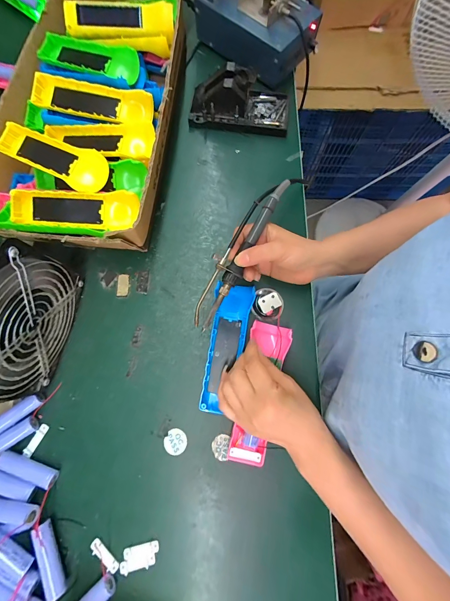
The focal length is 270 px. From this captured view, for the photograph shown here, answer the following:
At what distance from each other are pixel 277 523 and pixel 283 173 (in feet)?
1.485

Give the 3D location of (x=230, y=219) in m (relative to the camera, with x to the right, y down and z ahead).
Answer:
(0.008, -0.129, 0.399)

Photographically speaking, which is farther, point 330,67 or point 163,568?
point 330,67

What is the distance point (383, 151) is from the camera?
873 mm

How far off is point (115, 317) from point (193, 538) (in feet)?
0.874

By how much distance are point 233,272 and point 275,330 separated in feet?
0.356

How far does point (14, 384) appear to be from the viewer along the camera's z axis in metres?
0.288

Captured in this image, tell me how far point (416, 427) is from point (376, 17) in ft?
3.220

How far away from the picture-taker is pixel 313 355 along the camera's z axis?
0.376 meters

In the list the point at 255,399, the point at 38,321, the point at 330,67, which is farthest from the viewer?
the point at 330,67

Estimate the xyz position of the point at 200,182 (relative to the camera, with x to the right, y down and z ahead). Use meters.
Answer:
(-0.039, -0.190, 0.404)

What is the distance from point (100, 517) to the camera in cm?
34.7

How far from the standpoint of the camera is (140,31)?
339 mm

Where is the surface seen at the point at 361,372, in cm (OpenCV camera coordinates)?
(11.4, 5.5, 23.9)

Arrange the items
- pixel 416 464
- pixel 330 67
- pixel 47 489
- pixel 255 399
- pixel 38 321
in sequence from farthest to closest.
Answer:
pixel 330 67 → pixel 47 489 → pixel 38 321 → pixel 255 399 → pixel 416 464

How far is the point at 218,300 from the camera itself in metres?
0.311

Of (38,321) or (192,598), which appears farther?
(192,598)

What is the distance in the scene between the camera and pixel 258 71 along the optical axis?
404 millimetres

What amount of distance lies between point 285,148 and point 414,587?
0.515 m

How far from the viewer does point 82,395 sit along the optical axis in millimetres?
363

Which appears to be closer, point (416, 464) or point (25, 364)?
point (416, 464)

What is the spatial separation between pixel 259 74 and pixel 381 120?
53.3 cm

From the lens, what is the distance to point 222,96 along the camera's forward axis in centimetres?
36.4
